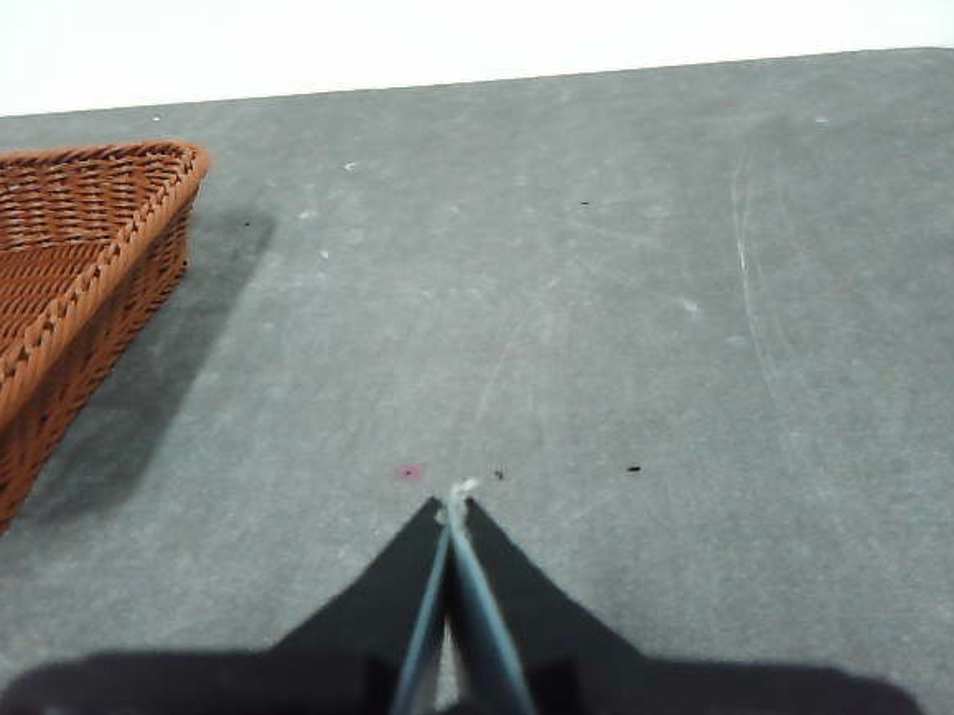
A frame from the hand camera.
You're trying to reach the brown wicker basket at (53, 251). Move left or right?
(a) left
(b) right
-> (a)
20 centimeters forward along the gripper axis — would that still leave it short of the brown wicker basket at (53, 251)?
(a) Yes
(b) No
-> (a)
